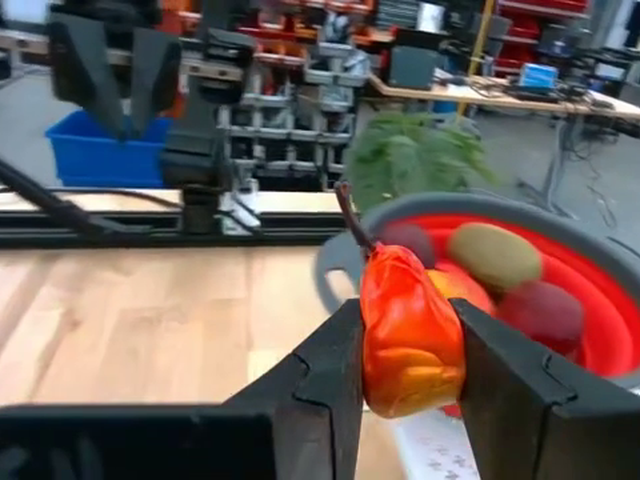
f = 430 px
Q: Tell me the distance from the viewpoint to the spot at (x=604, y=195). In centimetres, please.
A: 326.1 cm
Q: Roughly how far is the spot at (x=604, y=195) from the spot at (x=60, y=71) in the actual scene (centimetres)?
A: 387.7 cm
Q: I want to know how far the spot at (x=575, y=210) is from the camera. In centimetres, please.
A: 295.9 cm
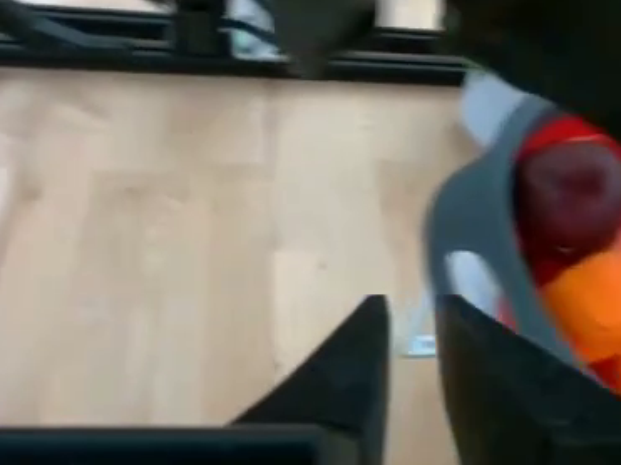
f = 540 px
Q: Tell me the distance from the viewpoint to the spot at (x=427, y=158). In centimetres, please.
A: 49.8 cm
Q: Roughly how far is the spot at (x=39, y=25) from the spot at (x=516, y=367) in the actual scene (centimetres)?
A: 54.1 cm
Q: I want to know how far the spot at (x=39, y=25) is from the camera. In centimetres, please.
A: 49.5 cm
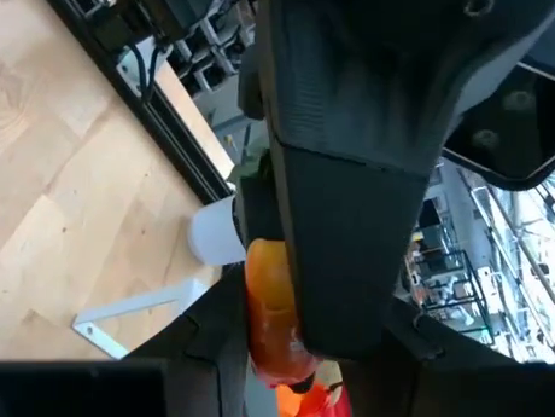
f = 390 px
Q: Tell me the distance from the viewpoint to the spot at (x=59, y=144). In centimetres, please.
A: 38.8 cm
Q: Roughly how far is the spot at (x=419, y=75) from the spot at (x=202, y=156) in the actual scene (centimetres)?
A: 58.2 cm
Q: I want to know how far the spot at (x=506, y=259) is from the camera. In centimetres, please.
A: 503.4 cm
